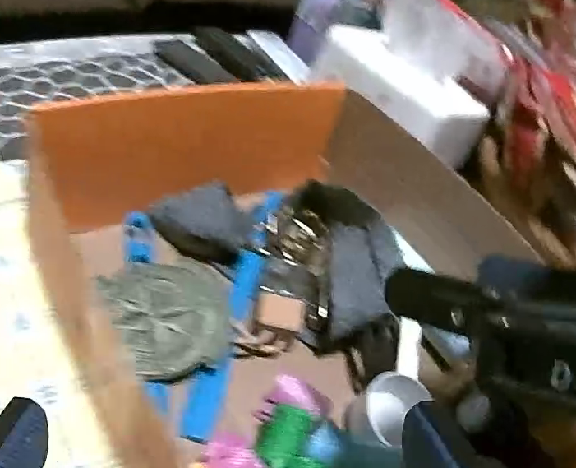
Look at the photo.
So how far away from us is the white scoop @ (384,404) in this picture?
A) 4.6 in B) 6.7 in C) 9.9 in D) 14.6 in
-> C
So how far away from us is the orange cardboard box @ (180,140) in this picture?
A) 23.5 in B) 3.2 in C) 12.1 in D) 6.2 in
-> C
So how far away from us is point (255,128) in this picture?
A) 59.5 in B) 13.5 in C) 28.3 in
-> B
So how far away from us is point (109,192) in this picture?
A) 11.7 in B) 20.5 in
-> A
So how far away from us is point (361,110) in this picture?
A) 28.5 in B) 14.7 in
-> B
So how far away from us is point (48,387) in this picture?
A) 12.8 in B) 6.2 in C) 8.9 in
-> C
